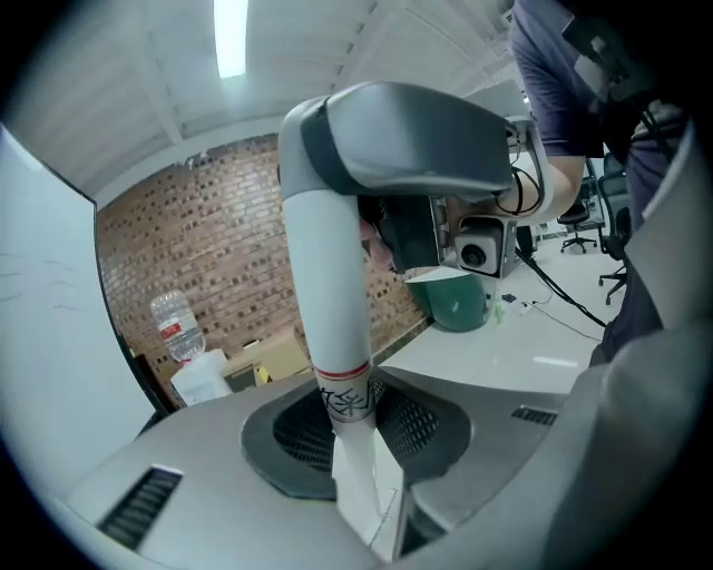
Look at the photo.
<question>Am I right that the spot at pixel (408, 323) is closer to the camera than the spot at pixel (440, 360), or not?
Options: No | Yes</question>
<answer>No</answer>
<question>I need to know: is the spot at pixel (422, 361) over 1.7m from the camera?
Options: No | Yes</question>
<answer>No</answer>
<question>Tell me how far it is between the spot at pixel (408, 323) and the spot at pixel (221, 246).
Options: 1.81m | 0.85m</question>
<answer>1.81m</answer>
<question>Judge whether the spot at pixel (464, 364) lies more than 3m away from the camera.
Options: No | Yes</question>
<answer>No</answer>
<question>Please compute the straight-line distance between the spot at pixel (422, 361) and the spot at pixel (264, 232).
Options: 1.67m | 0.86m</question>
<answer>1.67m</answer>
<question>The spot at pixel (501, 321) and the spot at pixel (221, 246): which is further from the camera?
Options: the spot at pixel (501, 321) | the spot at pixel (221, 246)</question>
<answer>the spot at pixel (501, 321)</answer>
